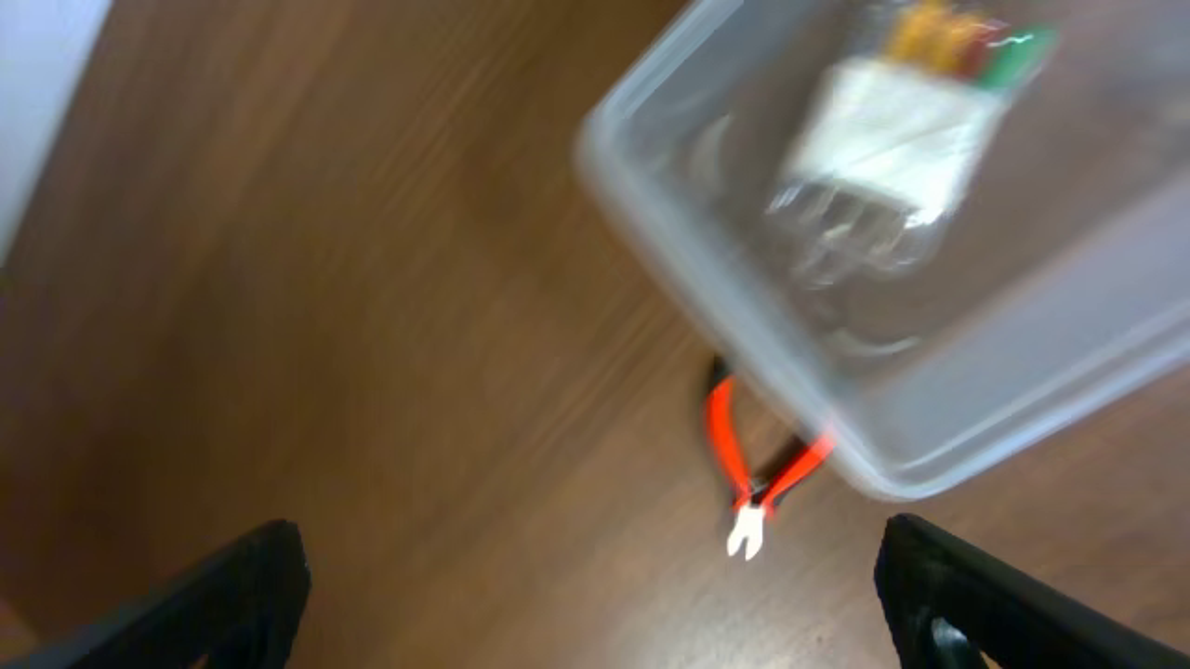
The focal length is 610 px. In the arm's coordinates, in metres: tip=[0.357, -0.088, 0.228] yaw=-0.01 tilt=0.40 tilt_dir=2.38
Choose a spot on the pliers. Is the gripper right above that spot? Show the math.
Pliers: at (757, 493)
Going straight down, the gripper lands at: (728, 320)
Offset right in the picture ~ 0.021 m
Offset up in the picture ~ -0.096 m
Picture right, in the arm's axes = (cos(yaw), sin(yaw)) = (cos(-0.01), sin(-0.01)) = (1.000, -0.010)
Picture up, in the arm's axes = (-sin(yaw), cos(yaw)) = (0.010, 1.000)
Move = offset right * picture right + offset up * picture up = 0.021 * (1.000, -0.010) + (-0.096) * (0.010, 1.000) = (0.020, -0.096) m
Target = tip + move = (0.357, -0.088) + (0.020, -0.096) = (0.377, -0.184) m
Distance to move = sqrt(0.020**2 + (-0.096)**2) = 0.098 m
Lined up (within 0.02 m)? 0.098 >= 0.02, so no
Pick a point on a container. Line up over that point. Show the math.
Container: at (943, 361)
Going straight down, the gripper lands at: (728, 320)
Offset right in the picture ~ 0.104 m
Offset up in the picture ~ -0.014 m
Picture right, in the arm's axes = (cos(yaw), sin(yaw)) = (cos(-0.01), sin(-0.01)) = (1.000, -0.010)
Picture up, in the arm's axes = (-sin(yaw), cos(yaw)) = (0.010, 1.000)
Move = offset right * picture right + offset up * picture up = 0.104 * (1.000, -0.010) + (-0.014) * (0.010, 1.000) = (0.104, -0.015) m
Target = tip + move = (0.357, -0.088) + (0.104, -0.015) = (0.461, -0.103) m
Distance to move = sqrt(0.104**2 + (-0.015)**2) = 0.105 m
Lined up to begin with (within 0.02 m)? 0.105 >= 0.02, so no
